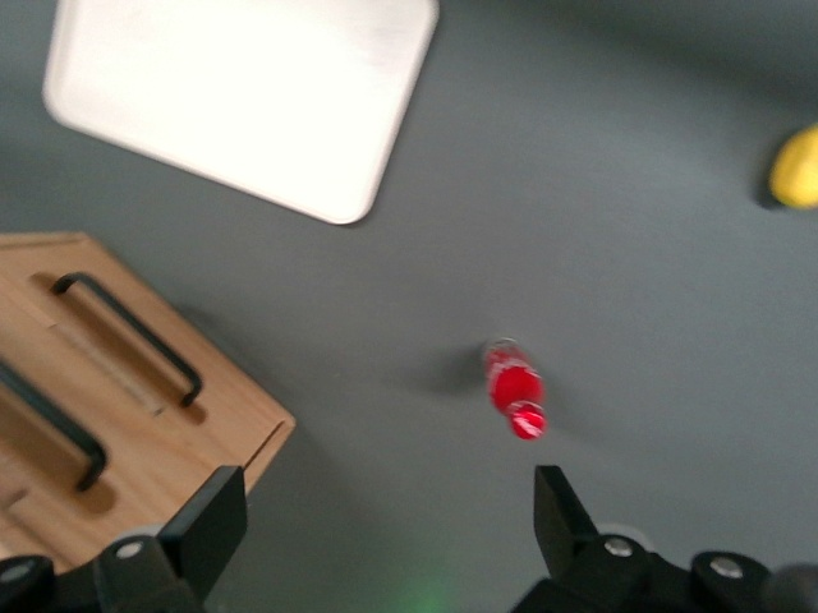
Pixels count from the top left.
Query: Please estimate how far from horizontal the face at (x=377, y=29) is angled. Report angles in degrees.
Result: 0 degrees
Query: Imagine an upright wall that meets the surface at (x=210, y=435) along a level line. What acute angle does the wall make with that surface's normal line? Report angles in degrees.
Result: 89 degrees
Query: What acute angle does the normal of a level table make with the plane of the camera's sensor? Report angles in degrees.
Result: 79 degrees
